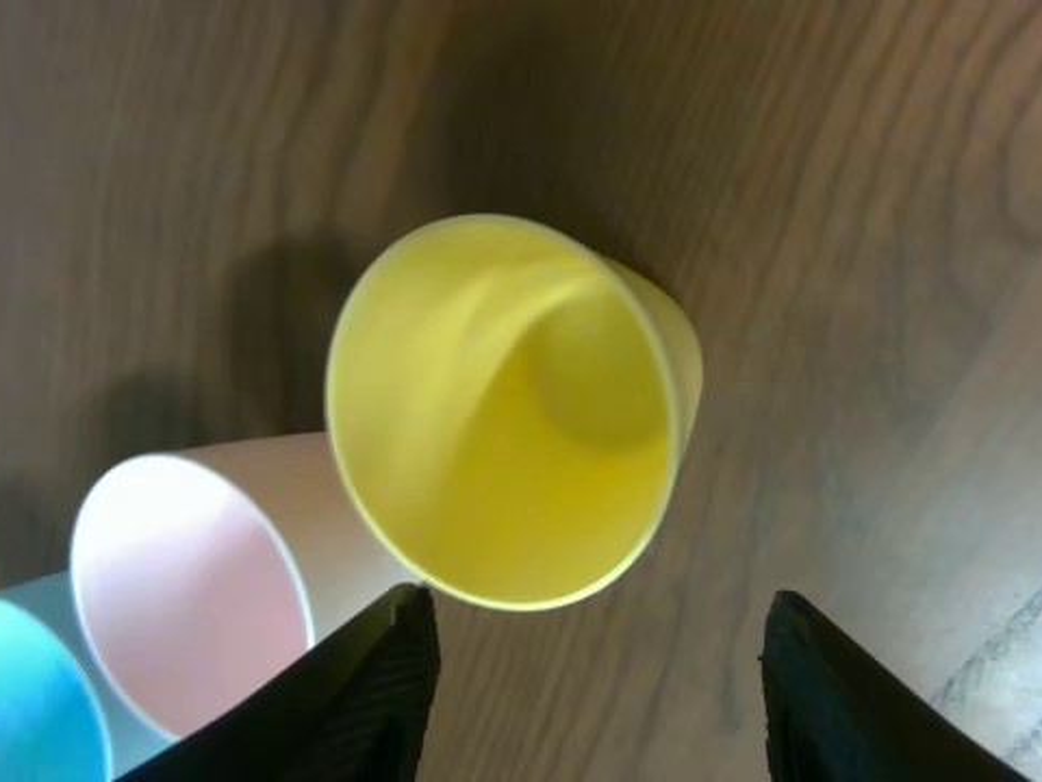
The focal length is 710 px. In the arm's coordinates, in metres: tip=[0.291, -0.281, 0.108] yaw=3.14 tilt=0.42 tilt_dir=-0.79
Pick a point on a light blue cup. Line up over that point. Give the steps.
Light blue cup: at (29, 720)
Where the gripper would land: (714, 458)
Error right in the image ≈ -0.201 m
Error up in the image ≈ -0.084 m
Image right, in the arm's axes = (cos(yaw), sin(yaw)) = (cos(3.14), sin(3.14)) = (-1.000, 0.002)
Image up, in the arm's axes = (-sin(yaw), cos(yaw)) = (-0.002, -1.000)
Move = error right × image right + error up × image up = -0.201 × (-1.000, 0.002) + (-0.084) × (-0.002, -1.000) = (0.201, 0.084) m
Goal = tip + move = (0.291, -0.281) + (0.201, 0.084) = (0.492, -0.197) m
Distance to move = √(0.201² + 0.084²) = 0.218 m
Already lined up (within 0.02 m)? 0.218 ≥ 0.02, so no
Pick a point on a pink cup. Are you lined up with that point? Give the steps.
Pink cup: at (233, 561)
Where the gripper would land: (714, 458)
Error right in the image ≈ -0.132 m
Error up in the image ≈ -0.031 m
Image right, in the arm's axes = (cos(yaw), sin(yaw)) = (cos(3.14), sin(3.14)) = (-1.000, 0.002)
Image up, in the arm's axes = (-sin(yaw), cos(yaw)) = (-0.002, -1.000)
Move = error right × image right + error up × image up = -0.132 × (-1.000, 0.002) + (-0.031) × (-0.002, -1.000) = (0.132, 0.031) m
Goal = tip + move = (0.291, -0.281) + (0.132, 0.031) = (0.423, -0.250) m
Distance to move = √(0.132² + 0.031²) = 0.136 m
Lined up (within 0.02 m)? 0.136 ≥ 0.02, so no
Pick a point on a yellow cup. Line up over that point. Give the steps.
Yellow cup: at (517, 361)
Where the gripper would land: (714, 458)
Error right in the image ≈ -0.056 m
Error up in the image ≈ 0.027 m
Image right, in the arm's axes = (cos(yaw), sin(yaw)) = (cos(3.14), sin(3.14)) = (-1.000, 0.002)
Image up, in the arm's axes = (-sin(yaw), cos(yaw)) = (-0.002, -1.000)
Move = error right × image right + error up × image up = -0.056 × (-1.000, 0.002) + 0.027 × (-0.002, -1.000) = (0.056, -0.027) m
Goal = tip + move = (0.291, -0.281) + (0.056, -0.027) = (0.347, -0.308) m
Distance to move = √(0.056² + (-0.027)²) = 0.062 m
Already lined up (within 0.02 m)? 0.062 ≥ 0.02, so no
